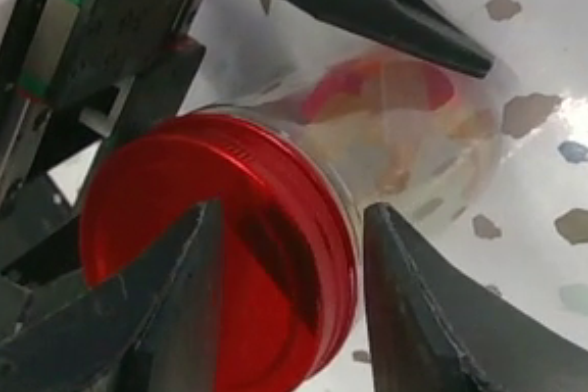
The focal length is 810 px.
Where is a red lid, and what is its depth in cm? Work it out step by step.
Pixel: (288, 241)
Endpoints: (122, 147), (333, 354)
Size in pixels = sqrt((333 - 122)^2 + (354 - 147)^2) = 296 px
Real size ≈ 5.9 cm
Depth = focal length * real size / size in pixels = 810 * 5.9 / 296 = 16.1 cm
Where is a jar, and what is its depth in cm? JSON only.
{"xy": [393, 129], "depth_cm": 20.6}
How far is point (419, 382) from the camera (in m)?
0.079
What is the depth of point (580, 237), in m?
0.252
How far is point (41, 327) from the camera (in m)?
0.089
